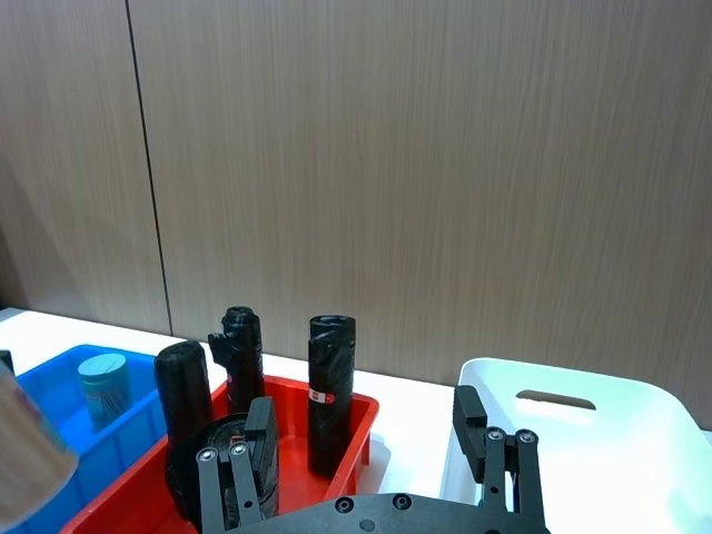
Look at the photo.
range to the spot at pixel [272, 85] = 22.2 inches
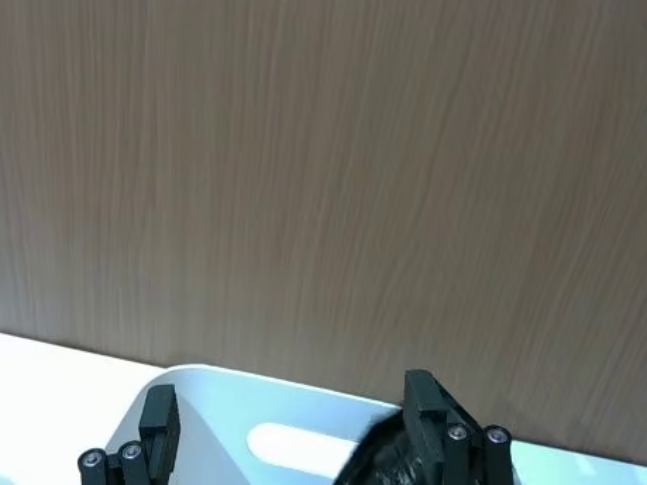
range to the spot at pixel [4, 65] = 14.0 inches
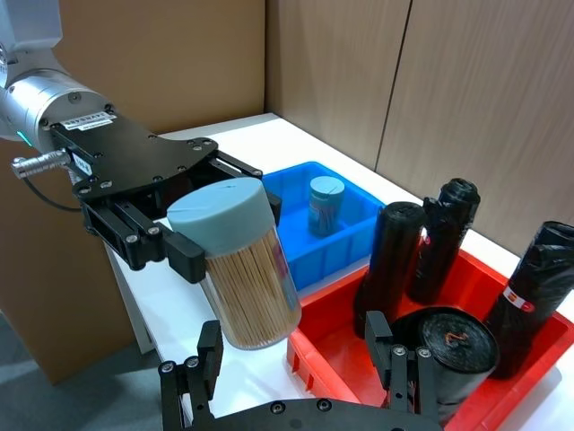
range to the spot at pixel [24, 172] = 7.8 inches
